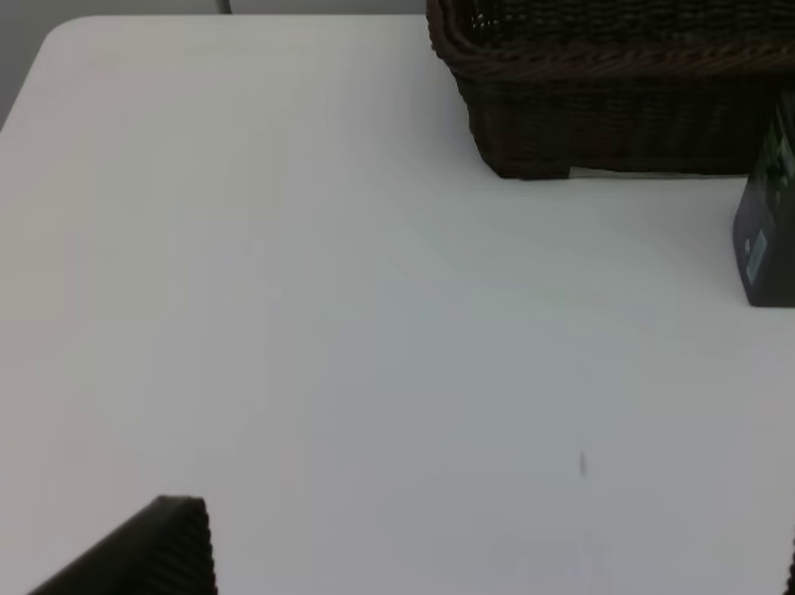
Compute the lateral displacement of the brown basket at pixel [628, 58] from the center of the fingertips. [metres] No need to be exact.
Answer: right: 0.08 m
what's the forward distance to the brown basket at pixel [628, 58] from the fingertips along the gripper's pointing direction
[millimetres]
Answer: roughly 366 mm
